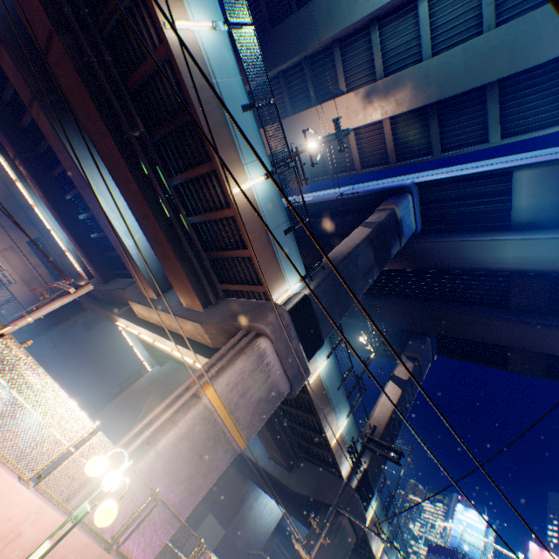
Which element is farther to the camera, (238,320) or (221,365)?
(238,320)

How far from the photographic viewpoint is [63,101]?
13.6 m

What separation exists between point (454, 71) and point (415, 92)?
2.03 metres

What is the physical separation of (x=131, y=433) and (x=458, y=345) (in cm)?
2852

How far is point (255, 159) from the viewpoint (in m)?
11.0

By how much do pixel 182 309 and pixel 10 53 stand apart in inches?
530

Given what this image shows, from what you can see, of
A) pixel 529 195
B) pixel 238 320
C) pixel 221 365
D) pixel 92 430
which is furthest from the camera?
pixel 529 195

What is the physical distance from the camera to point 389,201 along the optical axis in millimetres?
20672

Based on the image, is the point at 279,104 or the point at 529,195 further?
the point at 279,104

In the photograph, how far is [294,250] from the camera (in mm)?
13039

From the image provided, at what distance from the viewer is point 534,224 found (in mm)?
18094

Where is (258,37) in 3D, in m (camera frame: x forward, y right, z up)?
(22.03, -1.62, 19.04)

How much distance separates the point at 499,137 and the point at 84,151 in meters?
22.9

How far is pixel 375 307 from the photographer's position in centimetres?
2861

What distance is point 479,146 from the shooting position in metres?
17.0

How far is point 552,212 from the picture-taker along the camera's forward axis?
682 inches

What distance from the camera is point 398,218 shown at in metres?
19.8

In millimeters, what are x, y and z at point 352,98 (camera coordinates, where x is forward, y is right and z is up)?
(18641, 4864, 12087)

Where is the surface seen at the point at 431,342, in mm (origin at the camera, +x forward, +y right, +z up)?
(27188, 14741, -6160)

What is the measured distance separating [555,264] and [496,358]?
37.6ft

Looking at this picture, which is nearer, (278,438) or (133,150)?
(133,150)

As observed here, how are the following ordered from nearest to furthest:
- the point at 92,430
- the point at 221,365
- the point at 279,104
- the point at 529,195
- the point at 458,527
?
the point at 92,430 < the point at 221,365 < the point at 529,195 < the point at 279,104 < the point at 458,527

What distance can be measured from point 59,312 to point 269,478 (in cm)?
2783
